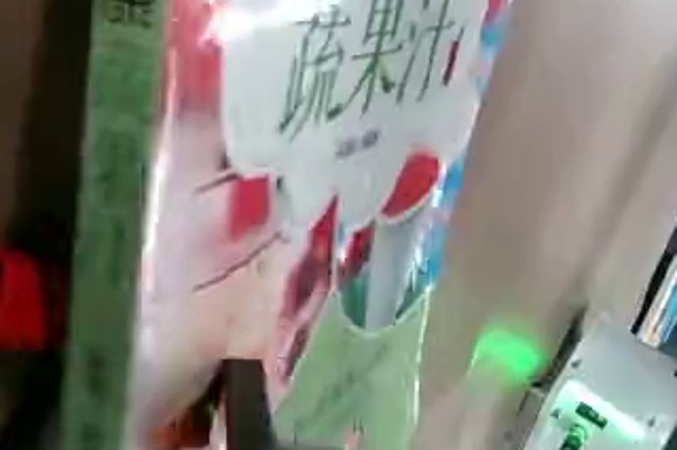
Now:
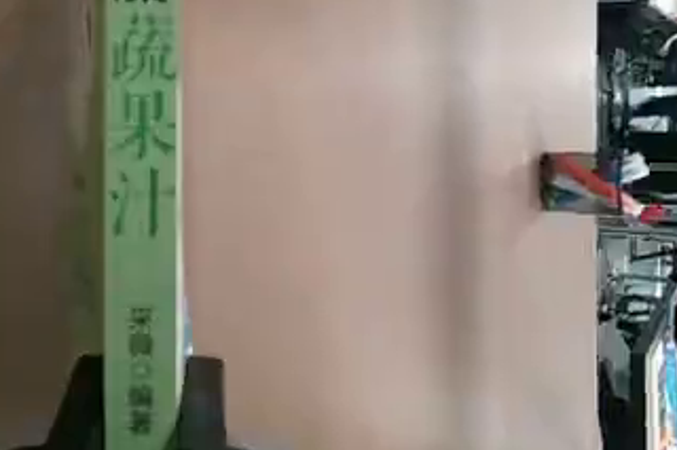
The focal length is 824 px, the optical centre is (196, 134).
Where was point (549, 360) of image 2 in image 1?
[662, 210]
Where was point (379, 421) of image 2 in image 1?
[590, 180]
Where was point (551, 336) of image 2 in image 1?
[672, 189]
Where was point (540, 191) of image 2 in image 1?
out of view
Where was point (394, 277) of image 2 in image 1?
[664, 35]
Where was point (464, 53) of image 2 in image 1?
out of view
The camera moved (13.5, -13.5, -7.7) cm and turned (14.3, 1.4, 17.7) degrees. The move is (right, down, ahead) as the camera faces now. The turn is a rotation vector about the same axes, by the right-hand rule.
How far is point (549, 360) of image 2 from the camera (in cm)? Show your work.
In image 1: (662, 210)
Lens distortion: small
Corrected for the turn = (662, 210) rotated by (-14.3, -1.4, -17.7) degrees = (684, 271)
Parallax in x = 684 - 549 = 135 px
Pixels from centre = 684 - 196 = 488 px
Depth = (focal length × move right - pixels from centre × move ahead) / parallax = (824 × 13.5 - 488 × (-7.7)) / 135 = (11124 - (-3757.6)) / 135 = 14881.6 / 135 = 110.2 cm
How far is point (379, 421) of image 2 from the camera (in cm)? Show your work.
In image 1: (590, 180)
Lens distortion: small
Corrected for the turn = (590, 180) rotated by (-14.3, -1.4, -17.7) degrees = (603, 264)
Parallax in x = 603 - 379 = 224 px
Pixels from centre = 603 - 196 = 407 px
Depth = (focal length × move right - pixels from centre × move ahead) / parallax = (824 × 13.5 - 407 × (-7.7)) / 224 = (11124 - (-3133.9)) / 224 = 14257.9 / 224 = 63.7 cm
